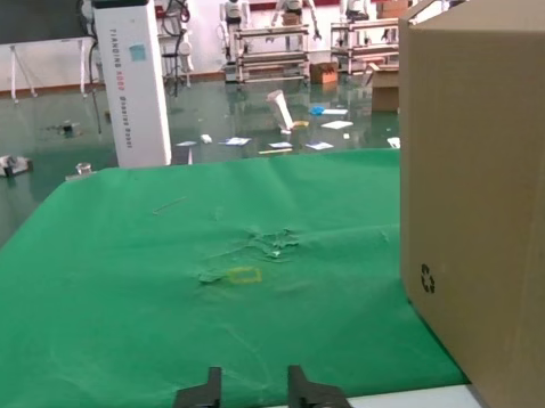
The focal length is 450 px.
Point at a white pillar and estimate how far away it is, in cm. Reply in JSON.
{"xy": [131, 68], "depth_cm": 263.9}
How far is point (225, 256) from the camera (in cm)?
54.8
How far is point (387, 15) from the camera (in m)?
5.202
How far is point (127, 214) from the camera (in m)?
0.686
